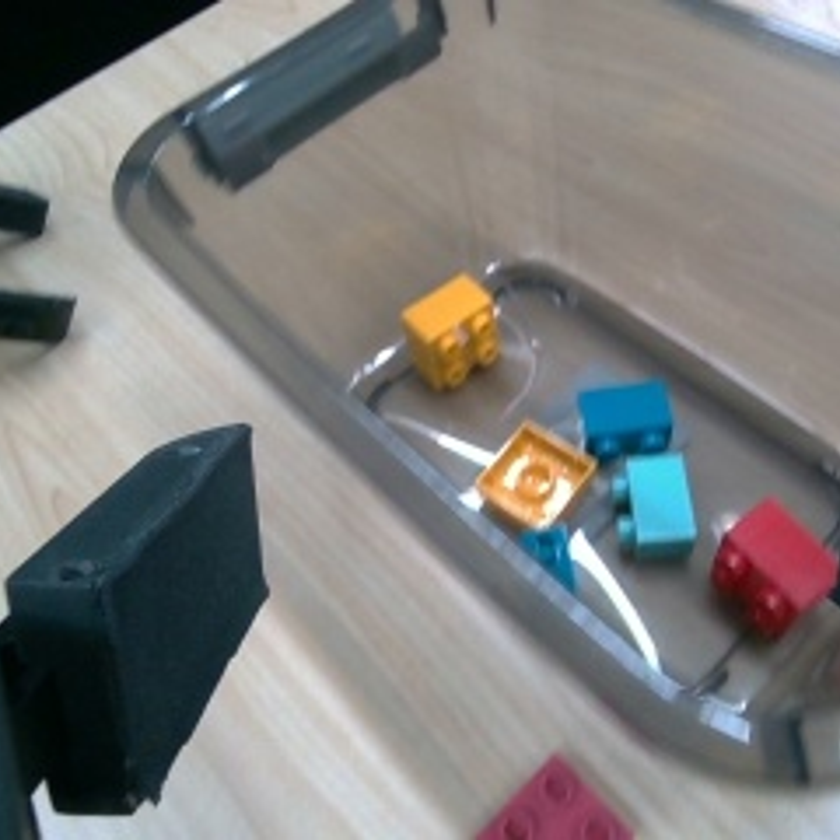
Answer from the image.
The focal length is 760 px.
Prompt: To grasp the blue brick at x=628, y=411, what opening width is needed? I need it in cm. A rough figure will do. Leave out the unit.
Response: 3

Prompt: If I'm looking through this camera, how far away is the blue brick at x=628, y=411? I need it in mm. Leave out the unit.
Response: 275

